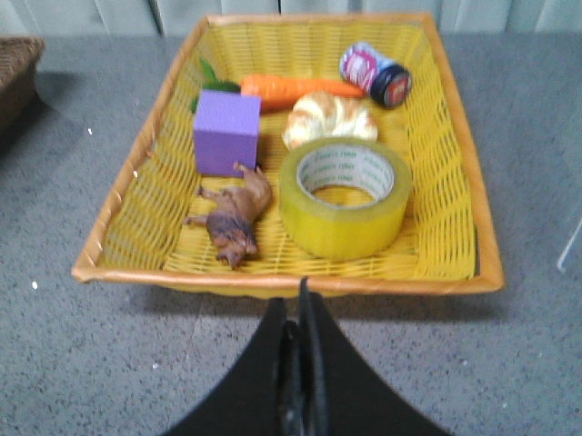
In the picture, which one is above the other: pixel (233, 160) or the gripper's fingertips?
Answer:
Pixel (233, 160) appears above the gripper's fingertips in the picture.
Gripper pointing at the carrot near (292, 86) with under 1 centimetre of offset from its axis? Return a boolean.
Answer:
False
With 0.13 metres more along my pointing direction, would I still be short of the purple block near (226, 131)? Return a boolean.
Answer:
True
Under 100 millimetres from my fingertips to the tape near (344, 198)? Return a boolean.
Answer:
False
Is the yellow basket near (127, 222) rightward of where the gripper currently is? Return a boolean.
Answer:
False
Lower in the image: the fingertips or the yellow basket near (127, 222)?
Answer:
The fingertips are lower in the image.
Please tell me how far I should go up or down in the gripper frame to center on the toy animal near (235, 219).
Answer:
The TCP, moving up or down in the end effector's frame to center on the toy animal near (235, 219), needs to go 6.8 centimetres down.
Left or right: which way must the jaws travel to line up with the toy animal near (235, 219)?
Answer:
Compared with the jaws, the toy animal near (235, 219) is off to the left.
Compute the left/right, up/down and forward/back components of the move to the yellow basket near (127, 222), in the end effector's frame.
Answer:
The hand-frame displacement from the fingertips to the yellow basket near (127, 222) is 13.3 centimetres to the left, 6.7 centimetres down and 23.3 centimetres forward.
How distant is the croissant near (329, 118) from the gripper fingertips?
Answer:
The gap between the jaw tips and the croissant near (329, 118) is about 36.4 centimetres.
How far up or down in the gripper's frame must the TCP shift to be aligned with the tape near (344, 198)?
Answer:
The up/down offset of the tape near (344, 198) from the tool axis, in the gripper's own frame, is 7.2 centimetres down.
